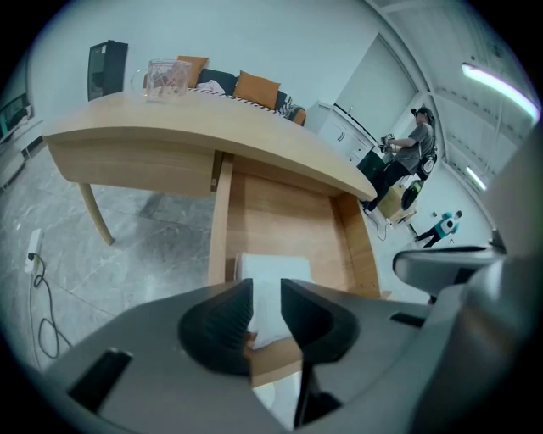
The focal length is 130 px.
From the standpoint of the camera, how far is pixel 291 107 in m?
1.19

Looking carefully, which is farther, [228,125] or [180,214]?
[180,214]

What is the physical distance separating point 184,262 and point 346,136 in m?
2.16

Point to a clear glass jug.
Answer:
[167, 78]

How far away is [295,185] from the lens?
31.1 cm

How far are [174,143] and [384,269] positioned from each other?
162.3 centimetres

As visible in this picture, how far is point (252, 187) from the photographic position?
0.25m

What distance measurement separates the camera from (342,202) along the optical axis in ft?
1.15

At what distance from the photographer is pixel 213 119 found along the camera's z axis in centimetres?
15.9

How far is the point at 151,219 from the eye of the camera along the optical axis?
1.404 ft

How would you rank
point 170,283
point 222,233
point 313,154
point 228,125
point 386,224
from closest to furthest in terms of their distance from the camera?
point 222,233, point 228,125, point 313,154, point 170,283, point 386,224

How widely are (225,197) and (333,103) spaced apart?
2419mm

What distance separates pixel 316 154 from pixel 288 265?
0.741ft

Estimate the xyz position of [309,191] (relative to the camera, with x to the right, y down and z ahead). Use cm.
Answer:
(10.3, -6.9, 33.3)

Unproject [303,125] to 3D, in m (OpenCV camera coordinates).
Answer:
(0.362, -1.022, 1.225)

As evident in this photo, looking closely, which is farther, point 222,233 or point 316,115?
point 316,115

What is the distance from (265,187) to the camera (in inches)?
10.67

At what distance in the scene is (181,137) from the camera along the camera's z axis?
0.362 feet
